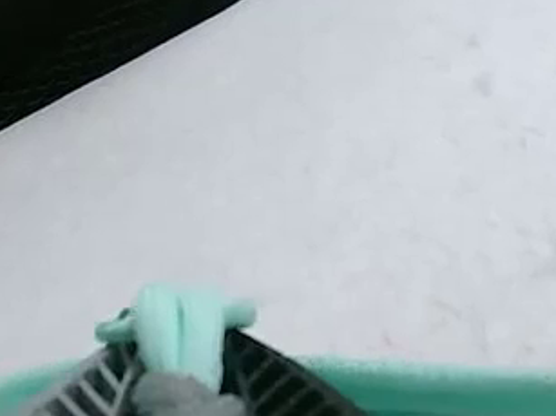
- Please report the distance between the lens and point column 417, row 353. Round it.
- ~36 centimetres
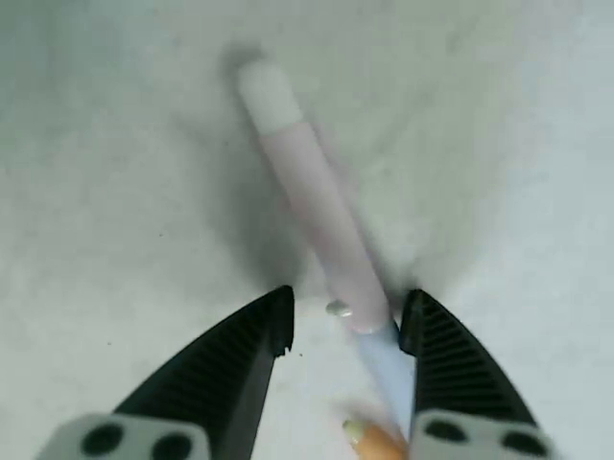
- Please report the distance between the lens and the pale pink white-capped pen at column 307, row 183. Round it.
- ~12 centimetres
